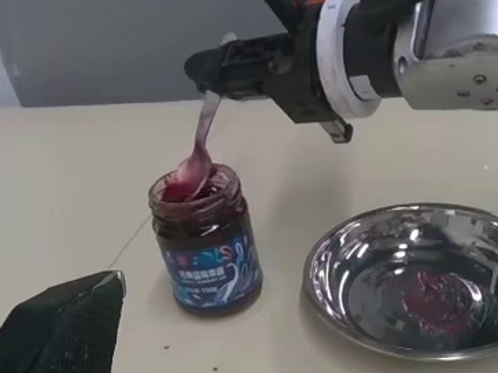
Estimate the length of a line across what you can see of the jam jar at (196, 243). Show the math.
True size ≈ 5.4 cm
Endpoints: (160, 251), (252, 232)
Size in pixels = √((252 − 160)² + (251 − 232)²) = 94 px
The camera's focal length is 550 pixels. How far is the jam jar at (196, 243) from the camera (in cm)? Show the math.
Distance = focal length × true size / size in pixels = 550 × 5.4 / 94 = 31.6 cm
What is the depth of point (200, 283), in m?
0.316
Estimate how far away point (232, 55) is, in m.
0.309
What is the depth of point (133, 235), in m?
0.435
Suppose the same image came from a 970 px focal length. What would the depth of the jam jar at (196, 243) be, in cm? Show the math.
Distance = focal length × true size / size in pixels = 970 × 5.4 / 94 = 55.7 cm
